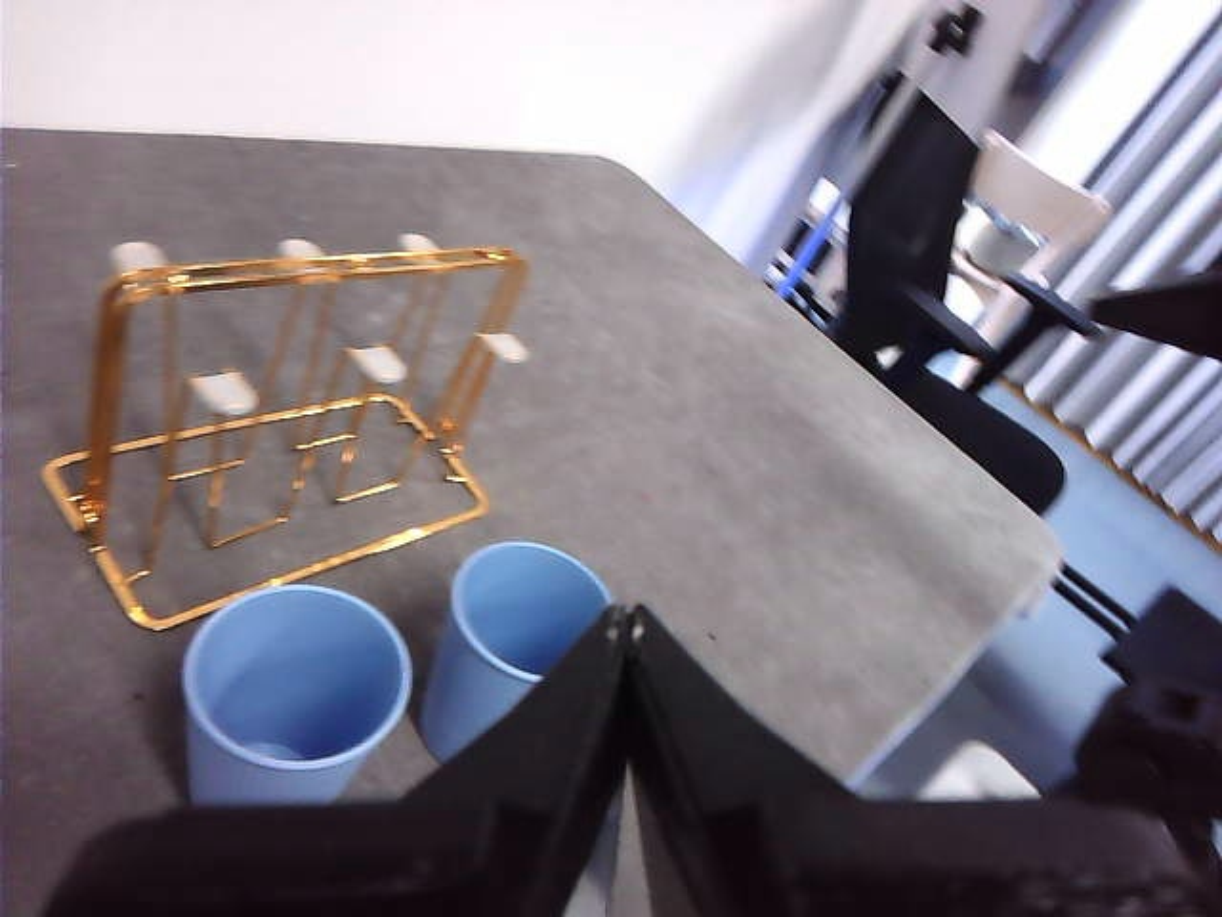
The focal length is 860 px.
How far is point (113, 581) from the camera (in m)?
0.447
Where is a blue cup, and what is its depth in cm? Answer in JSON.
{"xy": [294, 673], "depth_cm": 39.2}
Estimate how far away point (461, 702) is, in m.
0.417
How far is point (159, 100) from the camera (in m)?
0.741
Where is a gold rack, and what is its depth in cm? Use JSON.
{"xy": [172, 285], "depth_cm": 37.8}
